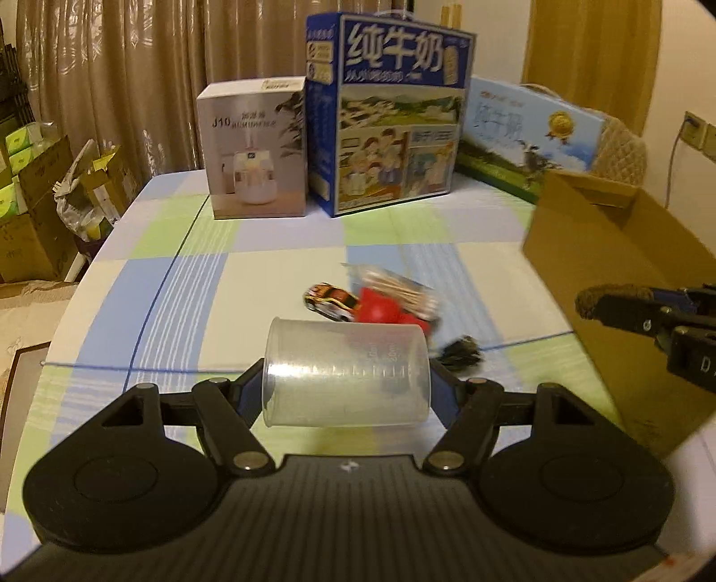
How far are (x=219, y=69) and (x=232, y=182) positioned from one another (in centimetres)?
103.9

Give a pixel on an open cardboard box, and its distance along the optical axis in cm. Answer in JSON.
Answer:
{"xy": [627, 269], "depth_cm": 22.9}

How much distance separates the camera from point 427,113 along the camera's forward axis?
0.421 metres

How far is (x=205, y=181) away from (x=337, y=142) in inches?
11.44

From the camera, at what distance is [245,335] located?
0.304 metres

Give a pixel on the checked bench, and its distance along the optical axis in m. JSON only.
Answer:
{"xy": [278, 278], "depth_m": 0.367}

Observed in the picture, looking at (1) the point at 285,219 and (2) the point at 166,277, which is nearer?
(2) the point at 166,277

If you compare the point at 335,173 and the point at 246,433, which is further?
the point at 335,173

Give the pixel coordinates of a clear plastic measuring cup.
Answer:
(347,374)

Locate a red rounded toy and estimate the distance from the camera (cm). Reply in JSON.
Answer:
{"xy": [387, 309], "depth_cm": 28.3}

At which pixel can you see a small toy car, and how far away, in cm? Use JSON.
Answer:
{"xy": [331, 301], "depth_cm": 31.6}

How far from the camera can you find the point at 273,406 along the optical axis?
0.408ft

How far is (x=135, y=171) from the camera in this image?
1.265 m

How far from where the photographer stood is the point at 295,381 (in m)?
0.127

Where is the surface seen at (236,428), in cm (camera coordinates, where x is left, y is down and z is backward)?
(2.7, 3.5, -7.1)

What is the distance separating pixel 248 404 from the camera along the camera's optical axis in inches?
4.36

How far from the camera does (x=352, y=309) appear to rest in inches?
12.19

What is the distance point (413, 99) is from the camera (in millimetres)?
395

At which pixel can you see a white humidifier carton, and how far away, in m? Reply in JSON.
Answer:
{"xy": [255, 148], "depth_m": 0.386}

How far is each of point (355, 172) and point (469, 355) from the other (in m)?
0.281

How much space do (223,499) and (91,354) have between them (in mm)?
326

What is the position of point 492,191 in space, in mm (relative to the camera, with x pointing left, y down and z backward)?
(-271, -174, -571)

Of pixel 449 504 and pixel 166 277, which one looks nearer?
pixel 449 504
